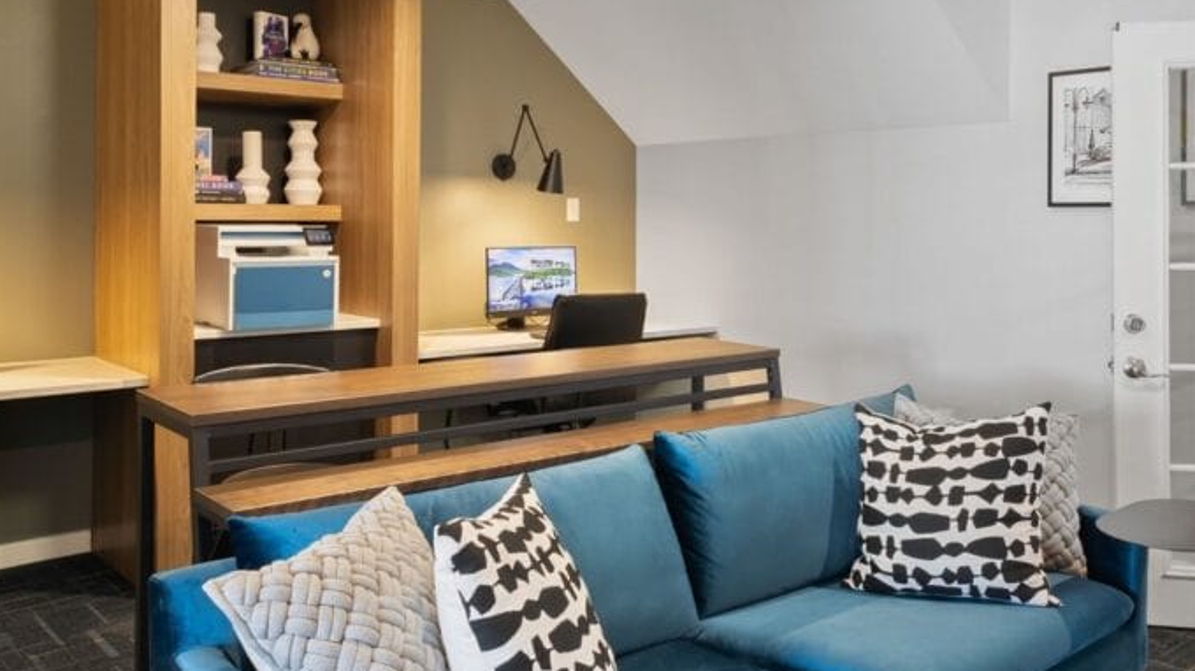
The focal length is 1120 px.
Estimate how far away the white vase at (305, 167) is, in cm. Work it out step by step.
Opposite edges: (302, 118), (302, 206)
Actual size: about 37.6 cm
Size in pixels = 206 - 118 = 88 px
Depth = focal length * actual size / size in pixels = 1120 * 37.6 / 88 = 478.5 cm
